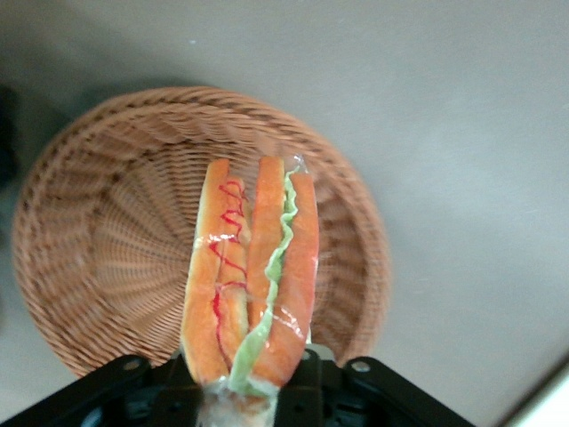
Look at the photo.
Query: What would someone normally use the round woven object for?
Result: Holding or carrying things
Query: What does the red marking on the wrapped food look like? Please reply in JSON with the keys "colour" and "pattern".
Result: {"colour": "red", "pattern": "zigzag squiggle"}
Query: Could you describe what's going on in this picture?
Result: A black gripper reaches in from the bottom edge, with a plastic-wrapped item that looks like a hot dog or filled bun between its jaws. Behind it is a round, brown woven basket, resting on a plain grey surface.
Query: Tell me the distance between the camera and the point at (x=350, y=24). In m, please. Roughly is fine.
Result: Judging by eye, the point at (x=350, y=24) is 0.26 m from the camera.
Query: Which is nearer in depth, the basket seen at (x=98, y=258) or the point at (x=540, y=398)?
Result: In the comparison between the basket seen at (x=98, y=258) and the point at (x=540, y=398), the closer to the camera is the basket seen at (x=98, y=258).
